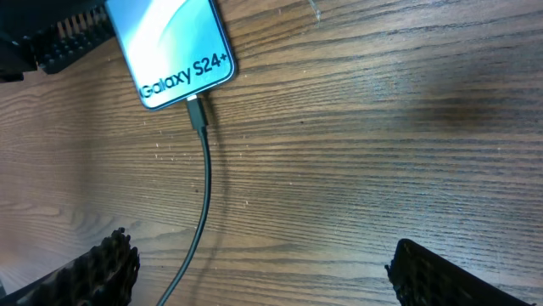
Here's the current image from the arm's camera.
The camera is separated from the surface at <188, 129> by 8.6 inches.
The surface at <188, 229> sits 9.9 inches from the camera.
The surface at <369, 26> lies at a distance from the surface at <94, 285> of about 6.0 inches.
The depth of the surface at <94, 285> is 2.7 inches.
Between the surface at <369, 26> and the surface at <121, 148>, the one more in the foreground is the surface at <369, 26>.
